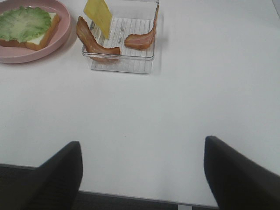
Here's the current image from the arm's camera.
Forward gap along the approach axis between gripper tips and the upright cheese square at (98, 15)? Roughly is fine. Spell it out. thirty-nine centimetres
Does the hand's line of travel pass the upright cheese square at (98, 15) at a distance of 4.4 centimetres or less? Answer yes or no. no
